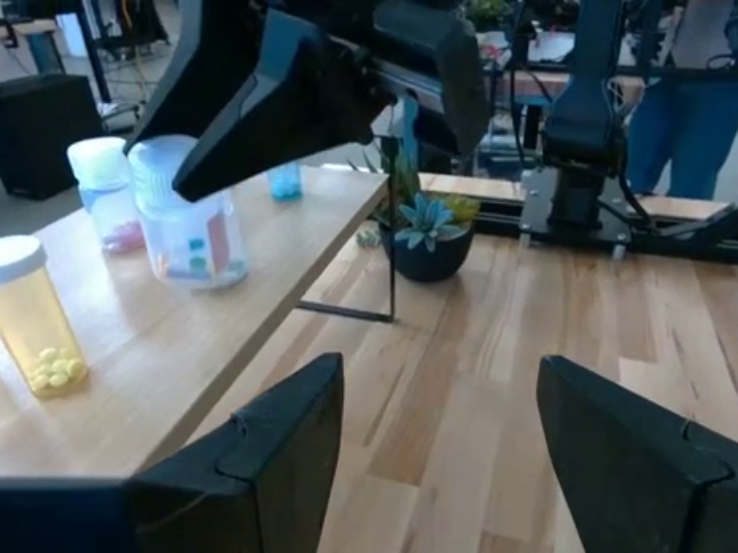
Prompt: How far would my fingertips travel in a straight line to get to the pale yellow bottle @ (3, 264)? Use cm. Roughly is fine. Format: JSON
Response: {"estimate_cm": 17}

